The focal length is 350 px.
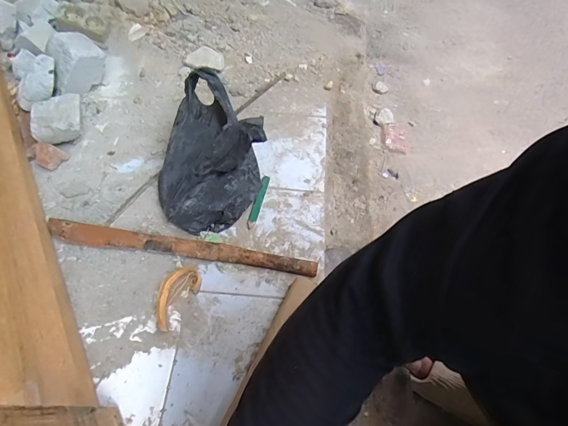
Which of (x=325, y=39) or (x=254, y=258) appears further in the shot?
(x=325, y=39)

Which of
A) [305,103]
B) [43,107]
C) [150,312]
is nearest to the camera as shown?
[150,312]

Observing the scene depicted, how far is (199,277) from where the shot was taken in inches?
20.22

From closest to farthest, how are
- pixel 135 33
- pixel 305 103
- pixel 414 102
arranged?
pixel 305 103, pixel 135 33, pixel 414 102

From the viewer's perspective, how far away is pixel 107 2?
2.914ft

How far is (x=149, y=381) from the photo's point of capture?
1.471ft

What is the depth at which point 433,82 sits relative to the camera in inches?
40.25

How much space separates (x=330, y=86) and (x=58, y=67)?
551 mm

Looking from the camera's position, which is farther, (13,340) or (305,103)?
(305,103)

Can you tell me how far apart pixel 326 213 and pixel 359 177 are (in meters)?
0.156

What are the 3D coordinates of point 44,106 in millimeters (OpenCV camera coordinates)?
(-420, -187, 610)

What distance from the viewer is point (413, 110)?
0.942m

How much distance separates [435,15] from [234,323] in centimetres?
125.7

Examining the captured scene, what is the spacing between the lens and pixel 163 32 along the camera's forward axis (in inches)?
33.99

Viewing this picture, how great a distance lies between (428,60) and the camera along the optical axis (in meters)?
1.084

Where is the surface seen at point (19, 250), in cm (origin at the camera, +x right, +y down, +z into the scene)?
(-36.5, 5.1, 47.9)

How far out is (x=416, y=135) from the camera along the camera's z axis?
2.916 ft

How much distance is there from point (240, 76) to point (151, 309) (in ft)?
1.791

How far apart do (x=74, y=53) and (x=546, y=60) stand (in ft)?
4.377

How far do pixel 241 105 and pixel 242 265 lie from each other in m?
0.372

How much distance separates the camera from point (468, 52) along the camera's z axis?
3.703 feet

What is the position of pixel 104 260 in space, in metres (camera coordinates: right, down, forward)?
(-0.275, 0.073, 0.533)

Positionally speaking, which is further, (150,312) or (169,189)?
(169,189)
